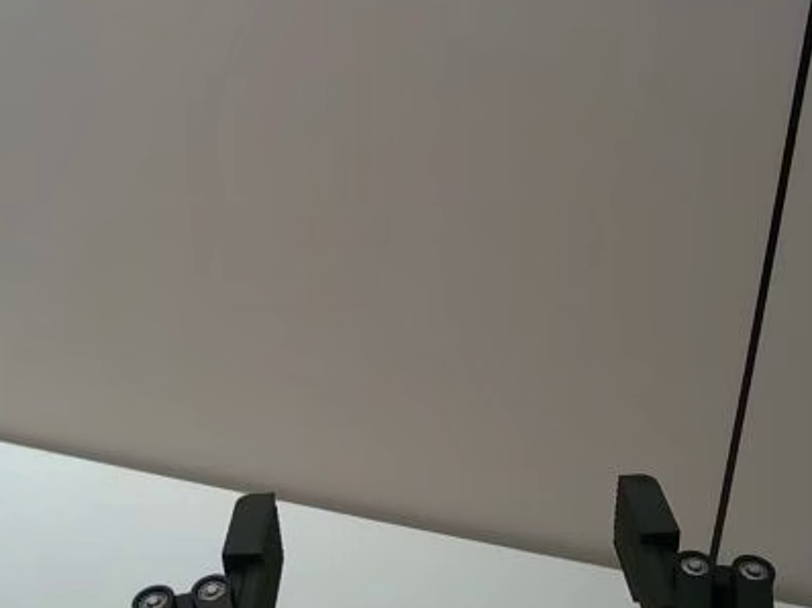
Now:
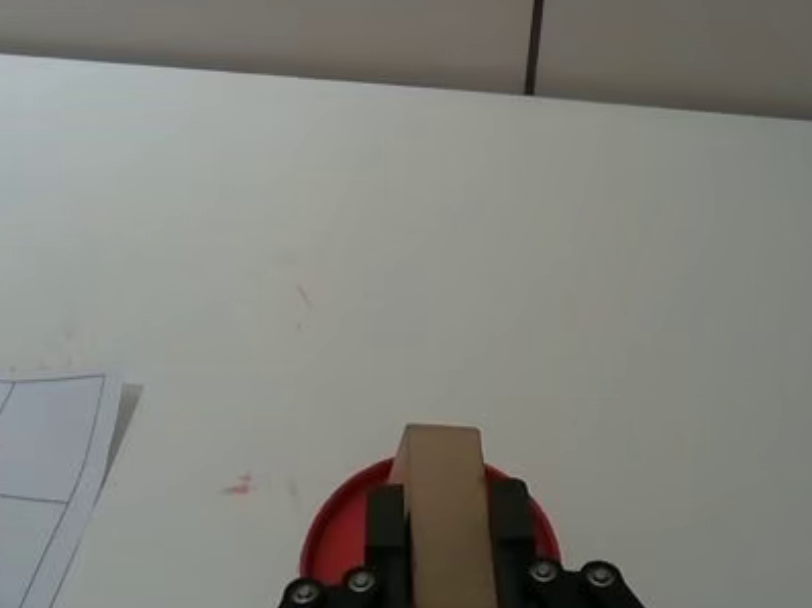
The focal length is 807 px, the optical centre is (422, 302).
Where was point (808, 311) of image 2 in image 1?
out of view
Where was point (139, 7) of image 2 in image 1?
[405, 483]
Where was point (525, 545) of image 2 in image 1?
on the gripper
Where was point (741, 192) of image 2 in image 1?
out of view
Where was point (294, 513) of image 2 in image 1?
out of view
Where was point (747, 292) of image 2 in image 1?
out of view
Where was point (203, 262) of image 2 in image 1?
out of view
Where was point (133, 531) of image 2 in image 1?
out of view
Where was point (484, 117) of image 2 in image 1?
out of view
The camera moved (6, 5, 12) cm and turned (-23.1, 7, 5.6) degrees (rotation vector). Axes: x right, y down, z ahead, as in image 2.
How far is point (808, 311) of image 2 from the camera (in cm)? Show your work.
In image 1: out of view, so can't triangulate
Depth by eye ≈ 28.5 cm
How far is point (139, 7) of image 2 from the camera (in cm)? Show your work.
In image 1: (405, 483)
Lens distortion: small
Without the rotation = (405, 483) rotated by (23.1, -7, -5.6) degrees = (307, 159)
Disparity in x = 307 - 139 = 168 px
Pixels from centre = 307 - 422 = -115 px
Depth = (focal length * move right - pixels from centre * move ahead) / disparity = (807 * 6 - (-115) * 12) / 168 = (4842 - (-1380)) / 168 = 6222 / 168 = 37.0 cm
